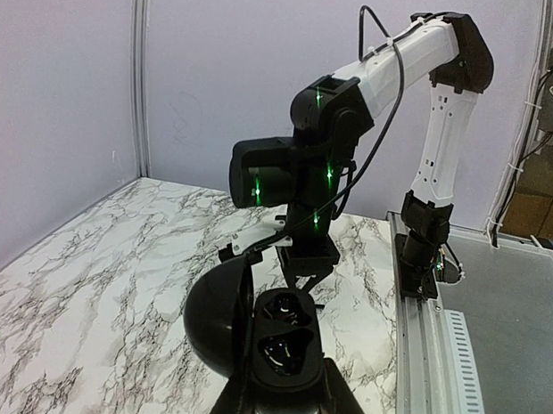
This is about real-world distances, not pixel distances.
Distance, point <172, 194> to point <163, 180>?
18.1 centimeters.
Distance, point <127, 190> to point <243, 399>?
79.6 centimeters.
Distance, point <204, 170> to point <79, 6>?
56.3 centimeters.
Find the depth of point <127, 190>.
75.2 centimeters.
